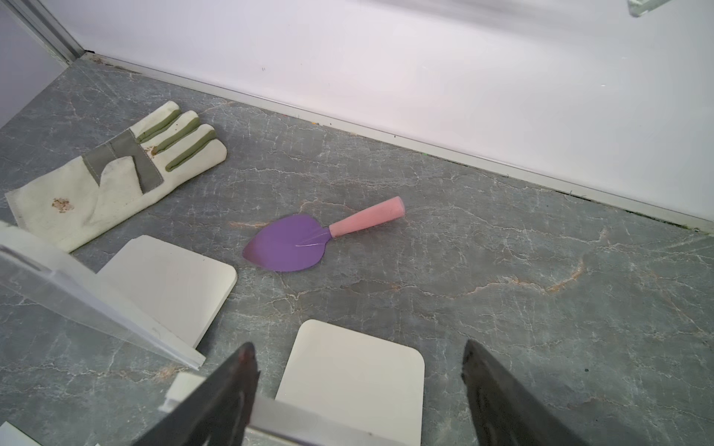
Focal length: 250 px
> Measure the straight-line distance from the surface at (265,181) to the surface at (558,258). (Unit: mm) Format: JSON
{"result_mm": 434}
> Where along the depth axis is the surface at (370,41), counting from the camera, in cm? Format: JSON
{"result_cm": 30.4}
